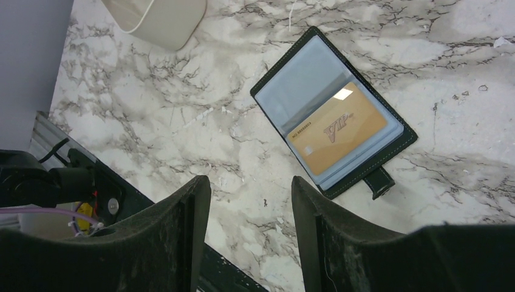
the gold credit card L/R of the jaws - right
sensor-to-gold credit card distance - 25.4 centimetres
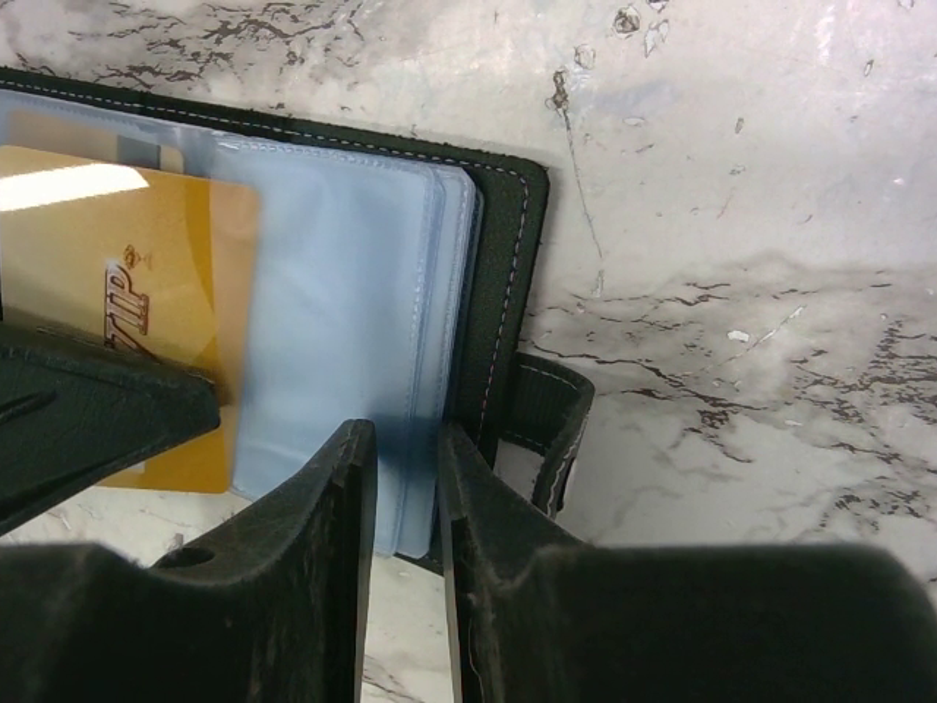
the gold card near (123, 237) L/R of the jaws - left
sensor-to-gold card near (123, 237) distance - 14.5 centimetres
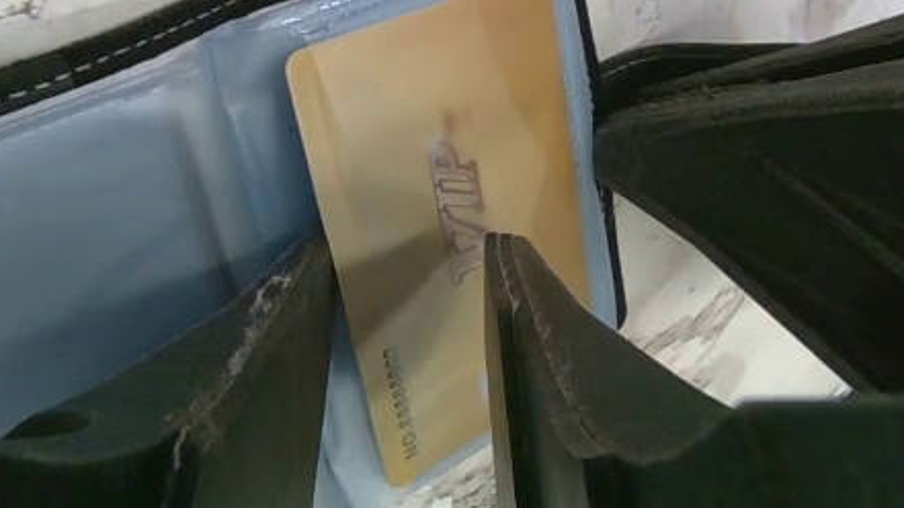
sensor-to-gold card distance - 15.3 centimetres
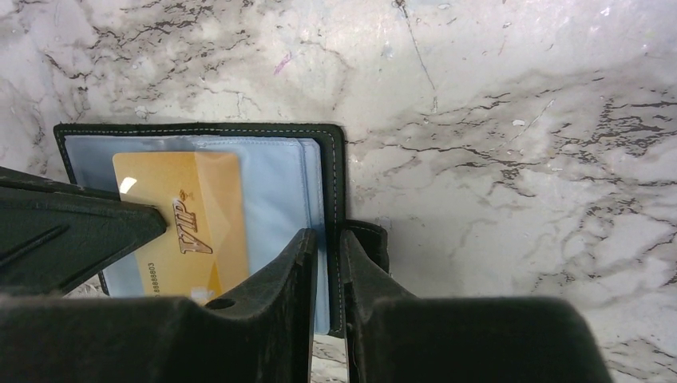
sensor-to-gold credit card distance - 17.4 centimetres
